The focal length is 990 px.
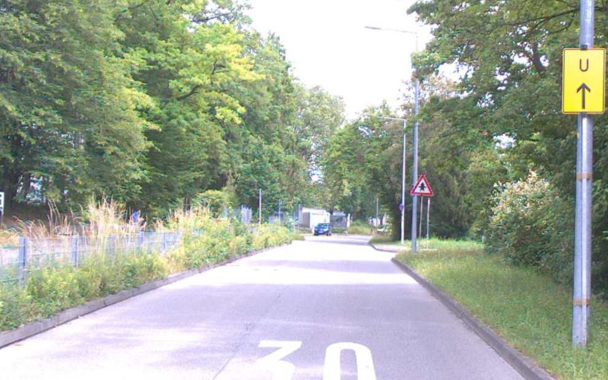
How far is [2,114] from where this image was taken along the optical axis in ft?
120

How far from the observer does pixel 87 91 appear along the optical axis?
37.1 metres

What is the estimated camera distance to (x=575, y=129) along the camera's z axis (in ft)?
46.4

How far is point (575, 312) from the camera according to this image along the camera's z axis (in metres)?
12.2

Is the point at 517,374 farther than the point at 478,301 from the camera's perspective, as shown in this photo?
No

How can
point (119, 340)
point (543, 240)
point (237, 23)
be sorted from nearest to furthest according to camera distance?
point (119, 340), point (543, 240), point (237, 23)

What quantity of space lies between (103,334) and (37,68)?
79.8 ft

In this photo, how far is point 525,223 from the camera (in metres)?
22.8

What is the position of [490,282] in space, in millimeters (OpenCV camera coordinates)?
(3339, 1581, 17567)

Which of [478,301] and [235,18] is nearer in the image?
[478,301]

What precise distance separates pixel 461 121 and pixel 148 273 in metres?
12.1

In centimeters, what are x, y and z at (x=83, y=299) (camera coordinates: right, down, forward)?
(-327, 155, 1499)

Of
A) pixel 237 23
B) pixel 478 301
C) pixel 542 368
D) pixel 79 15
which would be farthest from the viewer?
pixel 237 23

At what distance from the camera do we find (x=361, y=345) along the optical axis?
37.5 ft

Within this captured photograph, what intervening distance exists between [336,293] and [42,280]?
23.8 ft

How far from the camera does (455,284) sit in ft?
58.4

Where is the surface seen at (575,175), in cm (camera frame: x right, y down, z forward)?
(402, -20, 1444)

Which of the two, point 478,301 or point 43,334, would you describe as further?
point 478,301

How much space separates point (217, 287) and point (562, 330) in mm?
10777

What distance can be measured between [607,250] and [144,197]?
4124 cm

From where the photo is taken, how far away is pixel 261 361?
10.2 m

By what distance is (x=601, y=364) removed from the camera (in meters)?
8.11

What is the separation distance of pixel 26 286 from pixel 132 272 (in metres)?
5.80
